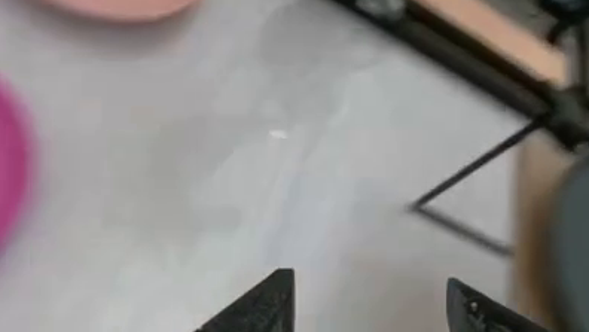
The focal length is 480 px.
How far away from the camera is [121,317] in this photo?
1.059 feet

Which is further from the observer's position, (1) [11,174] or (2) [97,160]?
(2) [97,160]

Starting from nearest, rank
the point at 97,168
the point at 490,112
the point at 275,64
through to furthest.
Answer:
the point at 97,168, the point at 275,64, the point at 490,112

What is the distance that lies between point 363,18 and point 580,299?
1.266 feet

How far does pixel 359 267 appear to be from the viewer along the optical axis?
1.355 feet

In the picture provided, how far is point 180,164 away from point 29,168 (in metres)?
0.108

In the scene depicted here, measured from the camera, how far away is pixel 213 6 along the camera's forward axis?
48.1cm

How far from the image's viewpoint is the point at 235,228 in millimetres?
385

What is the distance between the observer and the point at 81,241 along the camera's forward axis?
0.336 metres

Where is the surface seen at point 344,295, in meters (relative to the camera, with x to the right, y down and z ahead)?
(0.042, 0.108, 0.395)

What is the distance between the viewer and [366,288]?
406mm

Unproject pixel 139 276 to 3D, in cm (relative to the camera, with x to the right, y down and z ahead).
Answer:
(-10.9, 7.8, 34.0)

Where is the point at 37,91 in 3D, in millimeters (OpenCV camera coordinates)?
(-191, -55, 373)

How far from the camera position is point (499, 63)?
0.620 meters

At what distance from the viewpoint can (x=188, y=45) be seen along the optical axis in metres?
0.448

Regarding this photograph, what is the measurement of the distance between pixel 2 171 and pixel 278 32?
0.936ft

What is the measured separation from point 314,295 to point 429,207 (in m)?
0.162

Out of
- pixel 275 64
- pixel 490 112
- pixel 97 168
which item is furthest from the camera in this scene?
pixel 490 112

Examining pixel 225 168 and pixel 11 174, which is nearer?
pixel 11 174

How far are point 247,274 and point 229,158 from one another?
101 mm

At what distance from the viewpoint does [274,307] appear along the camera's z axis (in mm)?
83

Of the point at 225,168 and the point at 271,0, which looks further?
the point at 271,0

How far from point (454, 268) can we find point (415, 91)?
206 millimetres
